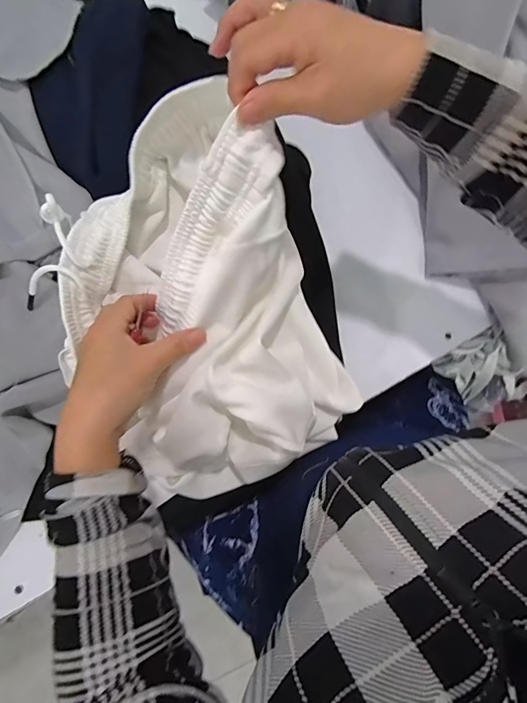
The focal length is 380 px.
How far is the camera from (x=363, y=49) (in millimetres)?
224

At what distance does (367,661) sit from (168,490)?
0.263 metres

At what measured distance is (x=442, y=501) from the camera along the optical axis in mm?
230

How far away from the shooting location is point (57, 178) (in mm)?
385

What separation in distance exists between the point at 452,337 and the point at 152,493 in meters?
0.394

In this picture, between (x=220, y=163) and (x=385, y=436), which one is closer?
(x=220, y=163)

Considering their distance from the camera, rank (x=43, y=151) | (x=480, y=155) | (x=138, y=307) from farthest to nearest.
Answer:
1. (x=43, y=151)
2. (x=138, y=307)
3. (x=480, y=155)

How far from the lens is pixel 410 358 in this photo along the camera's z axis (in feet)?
1.535

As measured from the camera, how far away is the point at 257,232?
290mm

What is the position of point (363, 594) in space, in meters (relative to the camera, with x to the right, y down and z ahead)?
(0.055, 0.133, 0.208)

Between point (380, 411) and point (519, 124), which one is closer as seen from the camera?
point (519, 124)

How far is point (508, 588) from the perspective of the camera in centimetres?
18.5

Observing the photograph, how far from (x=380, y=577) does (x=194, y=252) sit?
261 millimetres

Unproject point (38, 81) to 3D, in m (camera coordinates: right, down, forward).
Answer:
(-0.215, -0.258, 0.365)

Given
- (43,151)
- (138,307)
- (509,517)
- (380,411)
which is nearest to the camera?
(509,517)

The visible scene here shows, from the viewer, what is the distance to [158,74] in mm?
363

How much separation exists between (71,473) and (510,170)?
1.178ft

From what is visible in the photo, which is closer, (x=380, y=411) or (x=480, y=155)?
(x=480, y=155)

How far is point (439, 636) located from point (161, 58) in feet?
1.598

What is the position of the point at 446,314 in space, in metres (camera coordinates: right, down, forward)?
(0.231, -0.046, 0.483)

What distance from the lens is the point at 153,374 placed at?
0.305m

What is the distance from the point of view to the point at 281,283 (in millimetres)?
361

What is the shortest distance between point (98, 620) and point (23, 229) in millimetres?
349
